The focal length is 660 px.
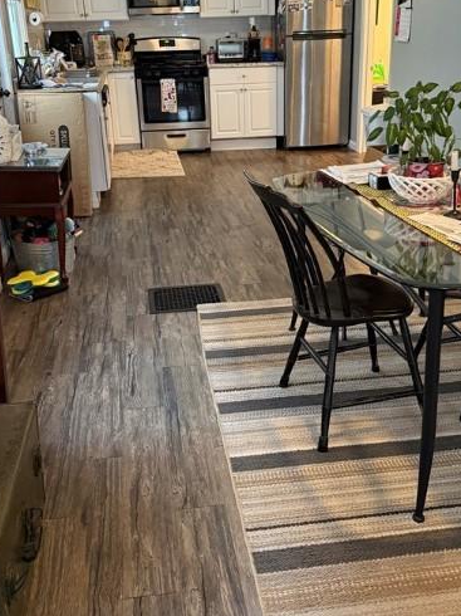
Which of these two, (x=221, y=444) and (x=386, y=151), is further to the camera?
(x=386, y=151)

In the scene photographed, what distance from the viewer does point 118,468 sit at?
2244 mm

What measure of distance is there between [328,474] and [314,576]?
418mm

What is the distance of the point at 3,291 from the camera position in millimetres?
3666

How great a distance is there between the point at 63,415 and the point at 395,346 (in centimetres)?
126

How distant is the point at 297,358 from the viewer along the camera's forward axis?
2.72 meters

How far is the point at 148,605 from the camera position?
5.70ft

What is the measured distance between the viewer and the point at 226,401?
259 cm

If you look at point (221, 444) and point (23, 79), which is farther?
point (23, 79)

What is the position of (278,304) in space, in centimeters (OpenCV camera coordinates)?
(25, -2, 342)

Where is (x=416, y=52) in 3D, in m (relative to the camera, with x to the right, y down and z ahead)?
(1.57, -2.16, 5.42)

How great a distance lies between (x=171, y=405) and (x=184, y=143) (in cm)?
515

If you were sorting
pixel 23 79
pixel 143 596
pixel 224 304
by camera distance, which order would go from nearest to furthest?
pixel 143 596, pixel 224 304, pixel 23 79

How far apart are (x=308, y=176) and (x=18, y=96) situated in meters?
2.74

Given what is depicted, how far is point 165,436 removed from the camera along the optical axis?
94.6 inches

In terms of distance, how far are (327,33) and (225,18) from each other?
1.30 metres

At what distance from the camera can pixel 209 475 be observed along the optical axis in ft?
7.23

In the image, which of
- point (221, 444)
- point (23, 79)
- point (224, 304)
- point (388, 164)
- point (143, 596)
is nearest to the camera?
point (143, 596)

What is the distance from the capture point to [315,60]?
6878 millimetres

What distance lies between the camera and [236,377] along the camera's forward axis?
2.75m

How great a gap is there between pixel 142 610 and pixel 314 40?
6.30m

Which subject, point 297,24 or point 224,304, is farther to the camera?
point 297,24

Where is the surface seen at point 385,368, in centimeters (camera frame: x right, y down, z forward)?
(65, 25, 277)
